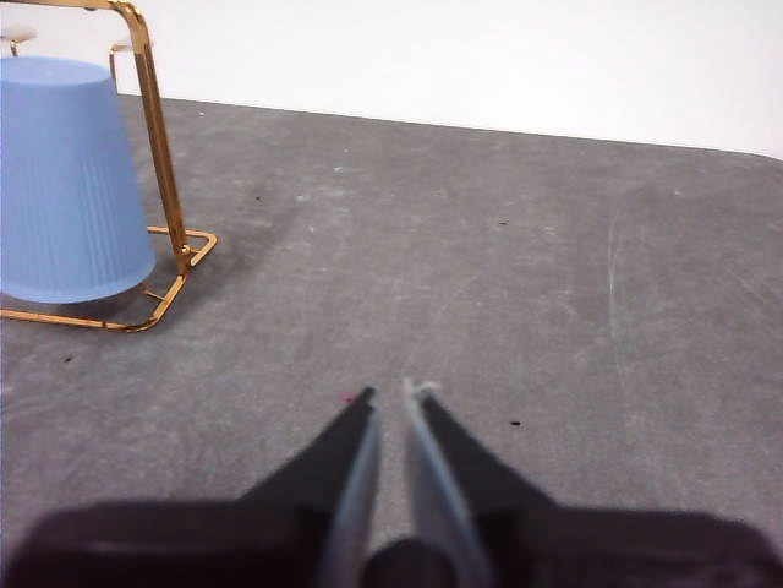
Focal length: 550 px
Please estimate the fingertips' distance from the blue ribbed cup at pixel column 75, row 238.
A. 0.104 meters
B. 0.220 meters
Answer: B. 0.220 meters
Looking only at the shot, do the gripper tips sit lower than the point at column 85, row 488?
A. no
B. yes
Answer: A. no
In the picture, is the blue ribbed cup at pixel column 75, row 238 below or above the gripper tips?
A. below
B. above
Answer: B. above
